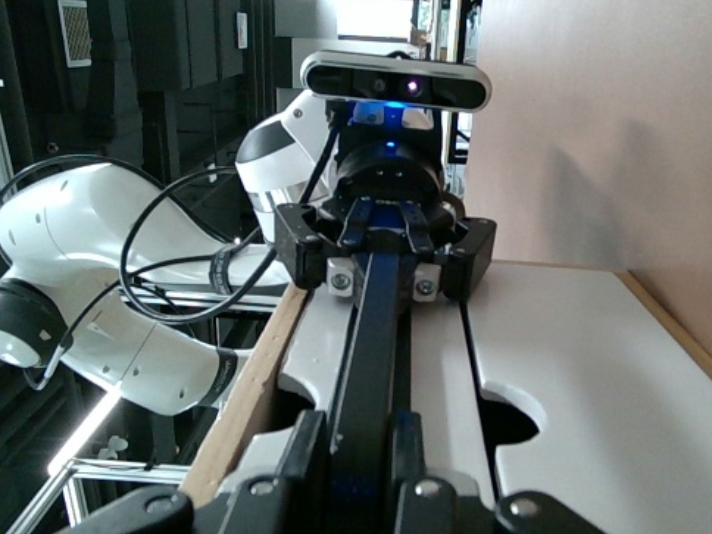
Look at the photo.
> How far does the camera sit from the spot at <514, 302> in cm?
28.5 centimeters
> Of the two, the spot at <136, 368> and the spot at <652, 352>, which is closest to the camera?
the spot at <652, 352>
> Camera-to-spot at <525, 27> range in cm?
71.1 centimeters
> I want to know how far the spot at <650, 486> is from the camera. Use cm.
16.6 centimeters
